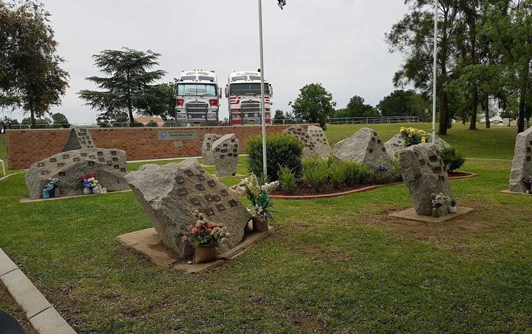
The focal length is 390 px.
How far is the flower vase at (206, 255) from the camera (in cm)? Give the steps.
Edges: (194, 254), (217, 254)
Real size ≈ 27.9 cm
Apparent size = 217 − 194 = 23 px
Depth = focal length × real size / apparent size = 390 × 27.9 / 23 = 473.1 cm
